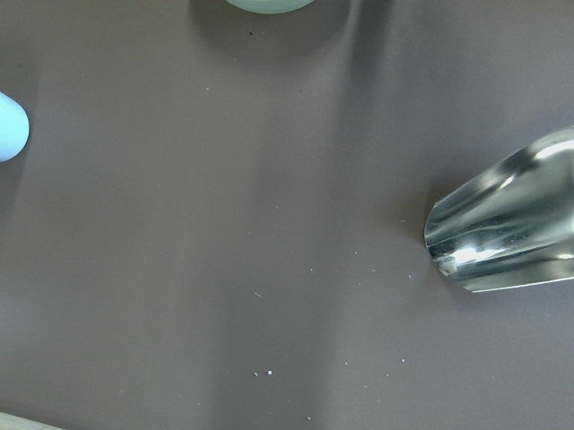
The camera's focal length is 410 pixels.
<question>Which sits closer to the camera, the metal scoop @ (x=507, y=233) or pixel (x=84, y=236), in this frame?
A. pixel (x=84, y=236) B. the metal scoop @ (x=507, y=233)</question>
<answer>B. the metal scoop @ (x=507, y=233)</answer>
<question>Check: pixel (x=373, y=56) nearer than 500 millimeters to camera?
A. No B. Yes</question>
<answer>B. Yes</answer>
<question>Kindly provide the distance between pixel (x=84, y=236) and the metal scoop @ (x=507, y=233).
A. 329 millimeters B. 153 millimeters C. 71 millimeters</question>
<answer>A. 329 millimeters</answer>
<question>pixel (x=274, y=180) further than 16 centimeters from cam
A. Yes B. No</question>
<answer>A. Yes</answer>
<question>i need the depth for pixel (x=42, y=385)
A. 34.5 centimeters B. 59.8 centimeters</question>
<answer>A. 34.5 centimeters</answer>
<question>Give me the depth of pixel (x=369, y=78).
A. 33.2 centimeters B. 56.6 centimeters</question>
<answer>A. 33.2 centimeters</answer>
